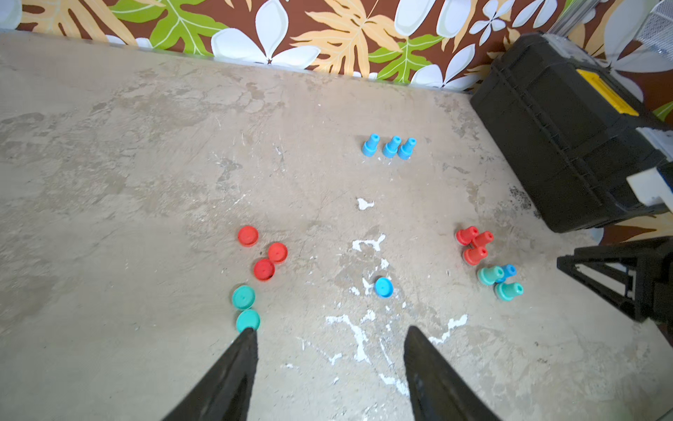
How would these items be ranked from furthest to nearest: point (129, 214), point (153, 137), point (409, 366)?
point (153, 137)
point (129, 214)
point (409, 366)

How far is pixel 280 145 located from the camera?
0.410 m

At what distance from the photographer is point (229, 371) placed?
0.070m

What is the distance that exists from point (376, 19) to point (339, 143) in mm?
287

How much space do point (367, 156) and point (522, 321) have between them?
0.360 m

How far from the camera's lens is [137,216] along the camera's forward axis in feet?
0.966

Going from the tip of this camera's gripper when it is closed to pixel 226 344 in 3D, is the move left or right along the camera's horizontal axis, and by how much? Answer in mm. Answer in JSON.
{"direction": "left", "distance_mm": 117}

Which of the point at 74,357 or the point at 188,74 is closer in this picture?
the point at 74,357

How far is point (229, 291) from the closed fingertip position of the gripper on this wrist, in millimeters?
230

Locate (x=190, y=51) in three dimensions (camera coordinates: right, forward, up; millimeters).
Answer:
(-295, 487, 300)

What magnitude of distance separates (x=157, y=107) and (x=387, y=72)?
0.527 m

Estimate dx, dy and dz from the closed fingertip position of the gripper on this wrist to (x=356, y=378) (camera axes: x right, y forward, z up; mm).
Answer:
(27, 181, -138)

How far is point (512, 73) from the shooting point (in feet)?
1.804

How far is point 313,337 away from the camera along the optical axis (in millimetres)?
284

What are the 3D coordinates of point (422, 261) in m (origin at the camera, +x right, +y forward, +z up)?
(0.142, 0.376, -0.082)

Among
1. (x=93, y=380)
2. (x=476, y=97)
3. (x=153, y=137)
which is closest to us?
(x=93, y=380)

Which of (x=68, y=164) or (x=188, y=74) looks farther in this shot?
(x=188, y=74)

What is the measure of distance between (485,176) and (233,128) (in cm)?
53.0

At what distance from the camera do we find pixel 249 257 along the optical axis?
307 millimetres

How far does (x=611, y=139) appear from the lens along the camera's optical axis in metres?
0.404

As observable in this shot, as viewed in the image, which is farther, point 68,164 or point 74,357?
point 68,164

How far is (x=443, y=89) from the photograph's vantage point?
715 millimetres

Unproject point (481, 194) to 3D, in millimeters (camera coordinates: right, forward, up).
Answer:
(311, 494, 25)

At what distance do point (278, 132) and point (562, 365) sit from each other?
0.571 m

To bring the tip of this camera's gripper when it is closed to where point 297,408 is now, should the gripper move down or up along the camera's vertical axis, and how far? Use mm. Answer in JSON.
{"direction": "down", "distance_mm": 149}

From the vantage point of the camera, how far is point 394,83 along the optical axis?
0.656 metres

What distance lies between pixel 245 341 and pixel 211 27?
56.9 cm
